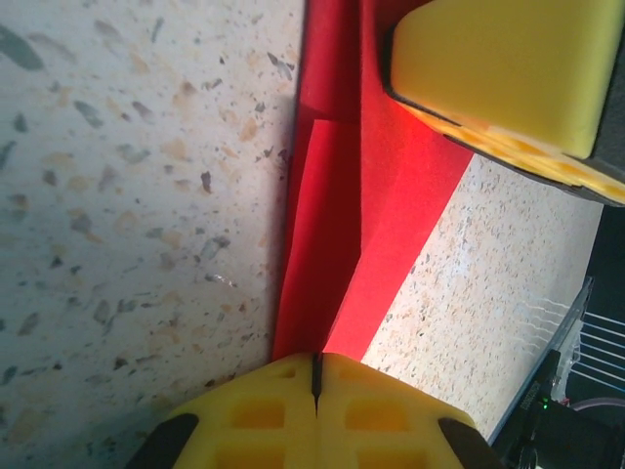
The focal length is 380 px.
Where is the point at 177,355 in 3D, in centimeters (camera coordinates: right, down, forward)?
(-2.5, 2.2, 6.9)

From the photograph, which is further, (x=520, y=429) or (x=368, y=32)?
(x=520, y=429)

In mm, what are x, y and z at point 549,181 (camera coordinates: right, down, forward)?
(69, -15, 110)

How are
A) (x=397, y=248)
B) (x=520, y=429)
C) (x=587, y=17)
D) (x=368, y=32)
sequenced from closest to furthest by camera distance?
(x=587, y=17), (x=368, y=32), (x=397, y=248), (x=520, y=429)

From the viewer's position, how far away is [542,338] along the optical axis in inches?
14.72

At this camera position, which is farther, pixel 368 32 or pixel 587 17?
pixel 368 32

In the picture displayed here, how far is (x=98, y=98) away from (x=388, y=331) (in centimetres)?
10.7

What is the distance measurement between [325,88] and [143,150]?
0.039 meters

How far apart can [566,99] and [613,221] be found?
0.622 m

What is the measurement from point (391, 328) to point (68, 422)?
0.095m

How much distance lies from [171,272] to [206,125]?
0.083 ft

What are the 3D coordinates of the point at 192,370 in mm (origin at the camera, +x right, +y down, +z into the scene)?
(-23, 26, 72)

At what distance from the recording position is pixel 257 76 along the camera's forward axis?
0.067 m

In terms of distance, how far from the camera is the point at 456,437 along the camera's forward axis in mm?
58

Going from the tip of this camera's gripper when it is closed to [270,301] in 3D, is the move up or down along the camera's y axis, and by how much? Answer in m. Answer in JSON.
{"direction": "up", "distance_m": 0.019}

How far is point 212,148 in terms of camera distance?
6.5 centimetres

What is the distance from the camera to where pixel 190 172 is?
6.3cm

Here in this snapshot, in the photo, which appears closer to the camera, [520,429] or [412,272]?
[412,272]

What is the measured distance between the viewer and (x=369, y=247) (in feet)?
0.344

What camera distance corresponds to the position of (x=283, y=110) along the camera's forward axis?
74mm

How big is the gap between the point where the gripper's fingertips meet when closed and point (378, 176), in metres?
0.051

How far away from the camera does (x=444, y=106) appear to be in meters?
0.075

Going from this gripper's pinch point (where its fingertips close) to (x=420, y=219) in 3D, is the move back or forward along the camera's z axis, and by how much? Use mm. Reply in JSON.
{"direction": "forward", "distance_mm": 29}

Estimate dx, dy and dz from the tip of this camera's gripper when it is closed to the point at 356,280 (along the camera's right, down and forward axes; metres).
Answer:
(0.011, -0.021, 0.011)

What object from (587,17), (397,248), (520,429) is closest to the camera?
(587,17)

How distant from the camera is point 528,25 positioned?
6.2 centimetres
